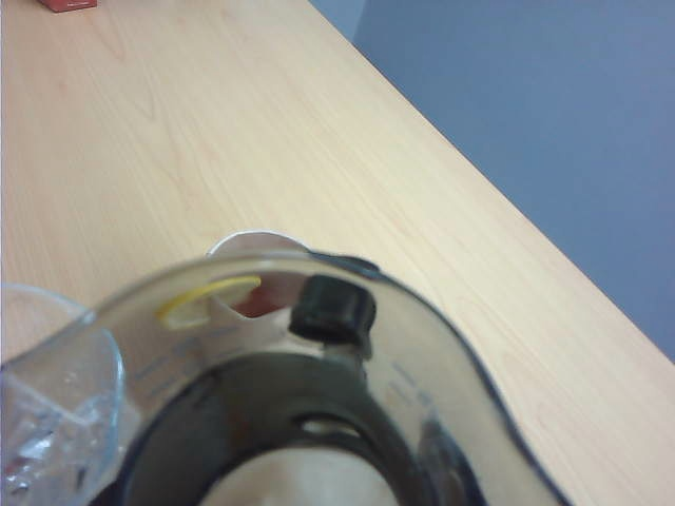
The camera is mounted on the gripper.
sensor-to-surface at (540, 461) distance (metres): 0.37
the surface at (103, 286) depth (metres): 0.35
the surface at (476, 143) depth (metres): 1.69
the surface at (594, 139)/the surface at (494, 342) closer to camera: surface at (494, 342)
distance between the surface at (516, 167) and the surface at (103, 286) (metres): 1.45
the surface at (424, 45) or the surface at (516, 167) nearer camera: surface at (516, 167)
